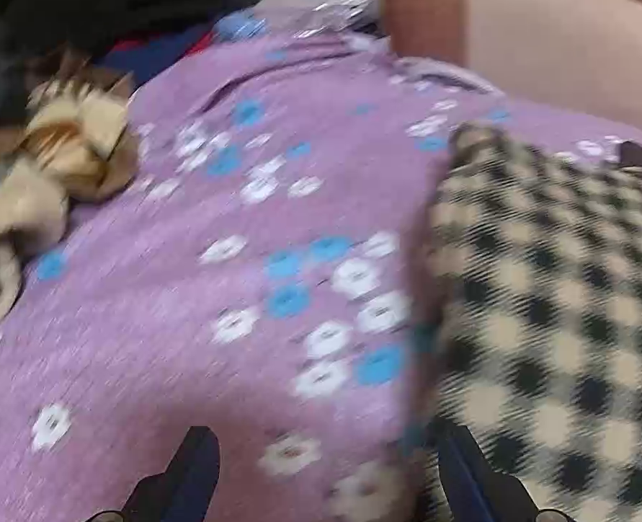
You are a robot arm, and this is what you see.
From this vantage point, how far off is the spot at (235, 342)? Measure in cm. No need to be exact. 21
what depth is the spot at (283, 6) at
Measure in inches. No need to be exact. 21
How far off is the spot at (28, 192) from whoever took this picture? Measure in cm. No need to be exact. 23
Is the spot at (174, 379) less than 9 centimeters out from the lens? No.
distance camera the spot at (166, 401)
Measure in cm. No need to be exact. 19
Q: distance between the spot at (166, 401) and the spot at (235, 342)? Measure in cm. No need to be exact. 4
